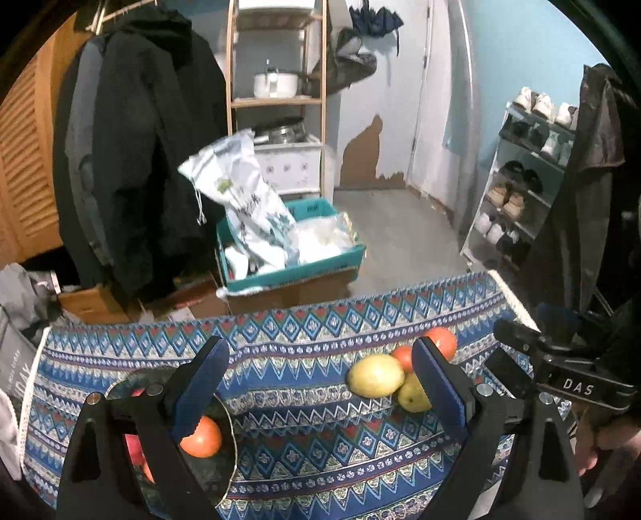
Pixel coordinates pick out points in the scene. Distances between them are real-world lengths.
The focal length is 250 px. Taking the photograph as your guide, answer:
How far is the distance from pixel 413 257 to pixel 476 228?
1.245ft

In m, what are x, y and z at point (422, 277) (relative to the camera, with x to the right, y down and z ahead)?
(0.480, 0.034, 1.070)

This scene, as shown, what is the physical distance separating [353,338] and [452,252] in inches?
43.95

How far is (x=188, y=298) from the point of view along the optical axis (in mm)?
737

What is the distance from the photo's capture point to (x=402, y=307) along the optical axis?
0.434 meters

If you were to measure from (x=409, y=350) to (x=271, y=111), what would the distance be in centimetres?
96.1

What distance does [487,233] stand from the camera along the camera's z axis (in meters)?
1.001

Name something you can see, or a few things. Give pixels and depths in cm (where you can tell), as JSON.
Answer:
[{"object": "yellow fruit", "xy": [375, 376], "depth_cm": 29.7}, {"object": "bowl", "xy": [218, 406], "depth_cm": 26.2}, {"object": "teal box", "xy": [289, 272], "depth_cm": 54.5}, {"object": "shoe rack", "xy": [525, 188]}]

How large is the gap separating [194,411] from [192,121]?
630 millimetres

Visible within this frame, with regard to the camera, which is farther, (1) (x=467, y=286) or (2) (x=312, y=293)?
(2) (x=312, y=293)

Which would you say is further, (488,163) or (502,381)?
(488,163)

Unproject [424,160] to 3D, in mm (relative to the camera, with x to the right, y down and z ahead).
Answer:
(798, -831, 1603)

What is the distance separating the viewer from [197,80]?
486 millimetres

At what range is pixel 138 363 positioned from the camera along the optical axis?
32.4 centimetres

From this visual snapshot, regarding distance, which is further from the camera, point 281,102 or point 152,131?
point 281,102

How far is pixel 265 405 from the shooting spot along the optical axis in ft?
0.944

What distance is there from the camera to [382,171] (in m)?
1.707

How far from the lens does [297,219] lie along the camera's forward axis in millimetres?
753
